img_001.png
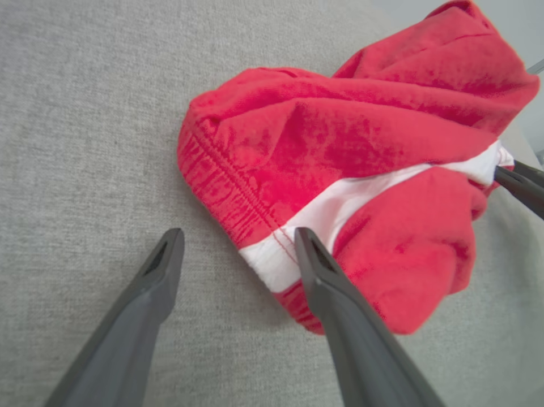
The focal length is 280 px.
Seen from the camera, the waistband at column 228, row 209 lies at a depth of 4.3 inches.
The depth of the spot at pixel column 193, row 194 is 4.8 inches.
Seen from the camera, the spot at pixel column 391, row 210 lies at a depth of 5.0 inches.
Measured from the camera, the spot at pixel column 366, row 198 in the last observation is 5.1 inches away.
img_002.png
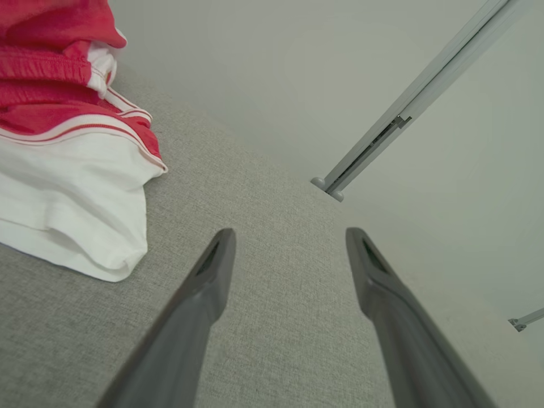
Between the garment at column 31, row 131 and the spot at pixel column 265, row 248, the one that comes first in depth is the garment at column 31, row 131.
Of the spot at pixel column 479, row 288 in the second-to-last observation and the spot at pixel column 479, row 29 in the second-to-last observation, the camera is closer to the spot at pixel column 479, row 29 in the second-to-last observation.
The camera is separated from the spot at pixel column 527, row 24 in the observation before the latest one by 32.2 inches.
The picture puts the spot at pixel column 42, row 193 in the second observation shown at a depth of 6.8 inches.
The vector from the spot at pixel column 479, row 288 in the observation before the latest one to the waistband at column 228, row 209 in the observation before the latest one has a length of 8.8 inches.
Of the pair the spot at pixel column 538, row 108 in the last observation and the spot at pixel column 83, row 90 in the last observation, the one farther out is the spot at pixel column 538, row 108 in the last observation.
